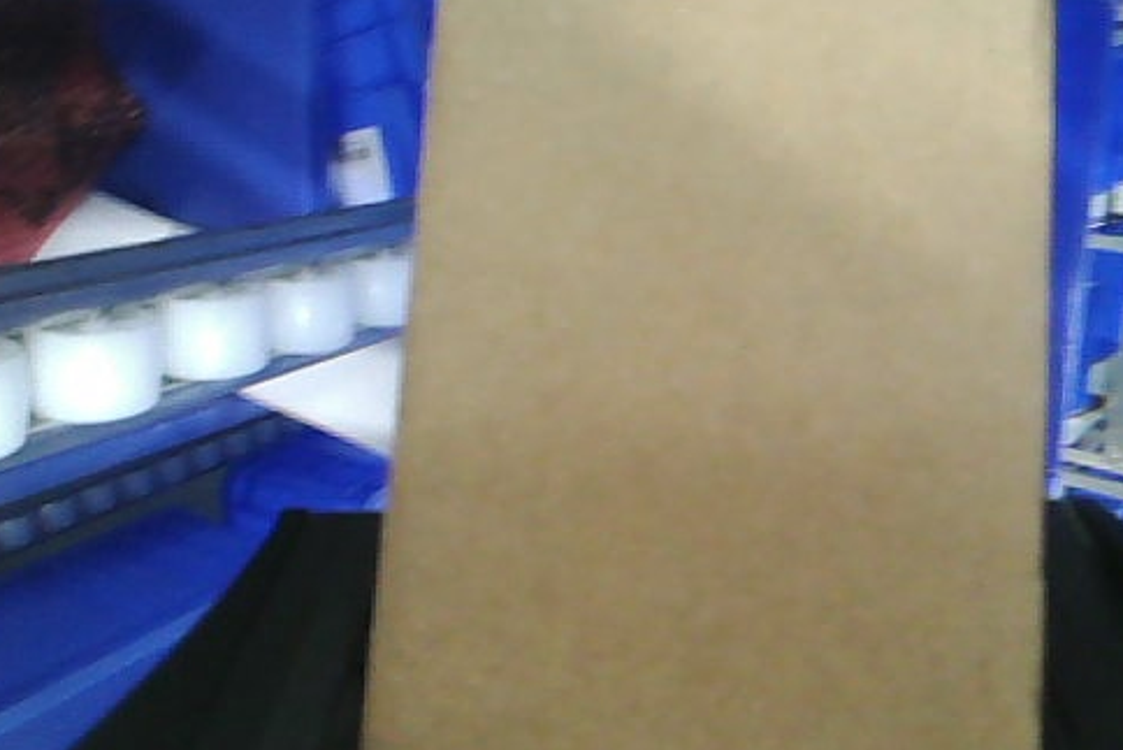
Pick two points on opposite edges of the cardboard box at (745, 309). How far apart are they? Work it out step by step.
True span ≈ 5.0 cm
Opposite edges: (416, 301), (1046, 317)
Span in the image = √((1046 − 416)² + (317 − 301)²) = 630 px
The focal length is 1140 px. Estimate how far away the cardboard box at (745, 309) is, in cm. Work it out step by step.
Distance = focal length × true span ÷ span in the image = 1140 × 5.0 ÷ 630 = 9.0 cm
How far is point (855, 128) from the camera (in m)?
0.090
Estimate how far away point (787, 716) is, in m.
0.086
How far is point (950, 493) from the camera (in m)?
0.088
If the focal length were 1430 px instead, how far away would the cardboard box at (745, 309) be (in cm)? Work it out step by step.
Distance = focal length × true span ÷ span in the image = 1430 × 5.0 ÷ 630 = 11.3 cm
